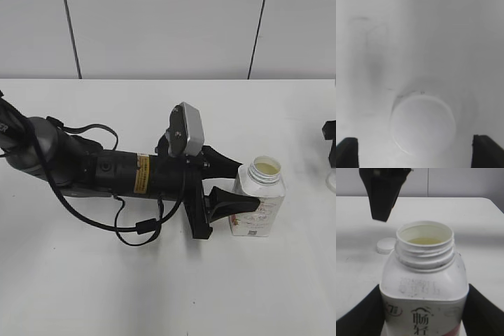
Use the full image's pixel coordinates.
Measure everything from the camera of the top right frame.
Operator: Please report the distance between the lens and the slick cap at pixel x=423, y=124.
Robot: About 159 millimeters.
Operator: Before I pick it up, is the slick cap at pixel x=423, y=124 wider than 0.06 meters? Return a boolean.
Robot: False
